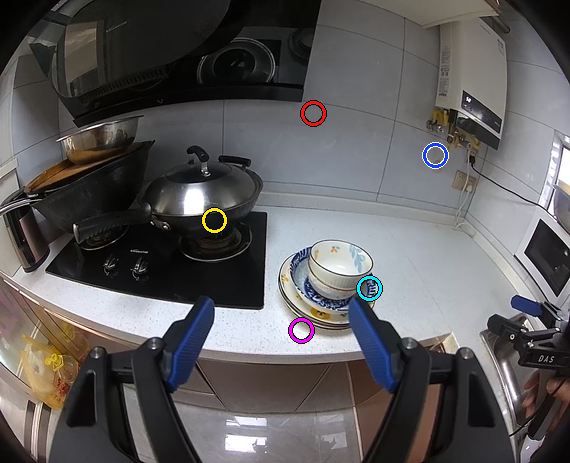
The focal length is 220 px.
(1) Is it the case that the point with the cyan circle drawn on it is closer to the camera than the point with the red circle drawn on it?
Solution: yes
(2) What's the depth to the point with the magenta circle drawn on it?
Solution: 36.9 centimeters from the camera.
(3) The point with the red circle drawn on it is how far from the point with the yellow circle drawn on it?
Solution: That's roughly 46.1 centimeters.
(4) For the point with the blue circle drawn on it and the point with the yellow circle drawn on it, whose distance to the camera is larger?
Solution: I think the point with the blue circle drawn on it.
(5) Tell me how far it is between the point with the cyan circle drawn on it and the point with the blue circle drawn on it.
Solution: I get 66.8 centimeters.
